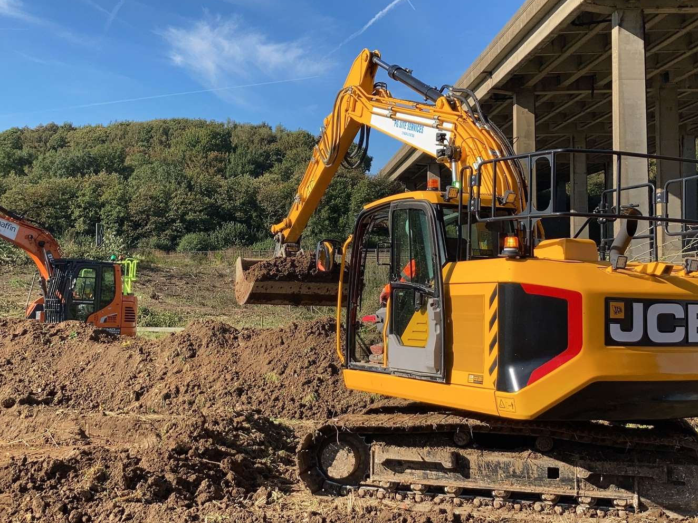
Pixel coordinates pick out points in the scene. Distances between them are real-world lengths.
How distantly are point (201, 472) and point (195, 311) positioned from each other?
62.4 feet

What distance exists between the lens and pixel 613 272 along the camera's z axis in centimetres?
448

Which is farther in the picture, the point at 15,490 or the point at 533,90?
the point at 533,90

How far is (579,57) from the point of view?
1852 centimetres

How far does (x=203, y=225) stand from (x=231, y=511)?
122ft

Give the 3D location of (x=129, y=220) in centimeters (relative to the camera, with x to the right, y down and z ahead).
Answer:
(-1289, -240, 4012)

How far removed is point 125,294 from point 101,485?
35.6 feet

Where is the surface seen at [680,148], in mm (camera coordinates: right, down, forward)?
(12403, -4227, 26681)

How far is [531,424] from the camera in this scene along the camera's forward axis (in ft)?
16.8

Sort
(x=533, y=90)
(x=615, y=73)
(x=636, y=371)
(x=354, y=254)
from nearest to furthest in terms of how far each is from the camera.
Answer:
(x=636, y=371)
(x=354, y=254)
(x=615, y=73)
(x=533, y=90)

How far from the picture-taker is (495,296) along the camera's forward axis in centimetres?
456

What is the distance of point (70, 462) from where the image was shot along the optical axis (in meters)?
5.62

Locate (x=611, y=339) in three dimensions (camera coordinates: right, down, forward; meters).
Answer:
(1.61, 0.48, 4.36)

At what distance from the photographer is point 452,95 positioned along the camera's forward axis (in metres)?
6.59

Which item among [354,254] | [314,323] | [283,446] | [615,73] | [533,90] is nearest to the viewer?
[354,254]

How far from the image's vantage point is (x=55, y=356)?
10.3 meters

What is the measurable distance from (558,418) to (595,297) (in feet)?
2.61

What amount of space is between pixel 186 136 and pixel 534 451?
2510 inches

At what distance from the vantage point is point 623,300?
440 cm

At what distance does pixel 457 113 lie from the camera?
6.39 m

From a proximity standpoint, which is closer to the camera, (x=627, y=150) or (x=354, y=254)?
(x=354, y=254)

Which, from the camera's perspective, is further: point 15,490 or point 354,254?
point 354,254

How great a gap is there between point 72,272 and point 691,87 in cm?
1856
